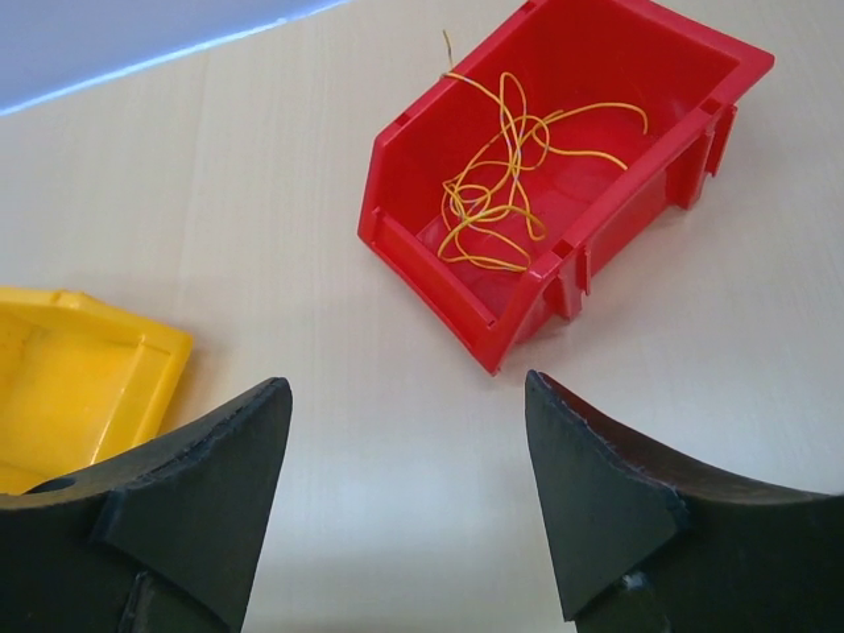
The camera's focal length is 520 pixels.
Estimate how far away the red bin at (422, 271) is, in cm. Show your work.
Real span ≈ 13.0 cm
Edge pixels: (473, 50), (644, 229)
Apparent span = √((644 − 473)² + (229 − 50)²) = 248 px
Distance from the camera = focal length × real span / apparent span = 520 × 13.0 / 248 = 27.3 cm
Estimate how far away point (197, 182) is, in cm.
41.0
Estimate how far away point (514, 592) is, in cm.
24.8
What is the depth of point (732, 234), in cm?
27.6
